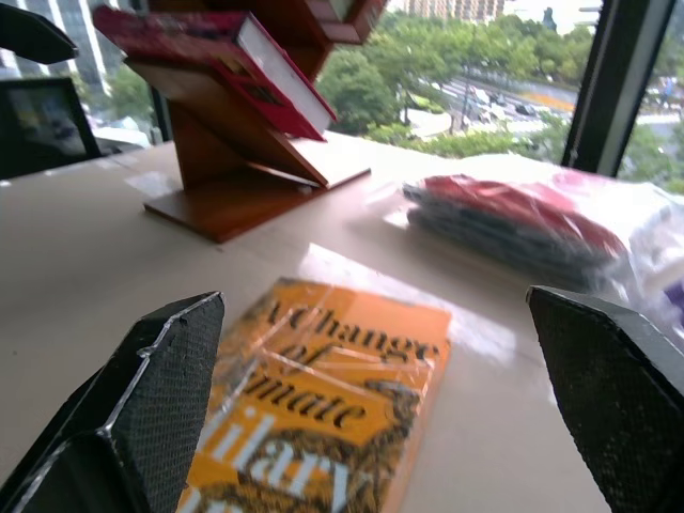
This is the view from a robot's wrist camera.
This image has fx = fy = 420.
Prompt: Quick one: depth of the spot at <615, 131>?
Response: The spot at <615, 131> sits about 23.3 inches away.

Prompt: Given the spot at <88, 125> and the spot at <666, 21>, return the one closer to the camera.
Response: The spot at <666, 21> is nearer the lens.

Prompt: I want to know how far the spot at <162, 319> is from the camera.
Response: Roughly 3.0 inches from the viewpoint.

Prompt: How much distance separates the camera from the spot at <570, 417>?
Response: The depth is 3.2 inches.

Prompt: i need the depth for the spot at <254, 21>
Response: I'd estimate 12.4 inches.

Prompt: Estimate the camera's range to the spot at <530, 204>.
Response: About 13.9 inches.

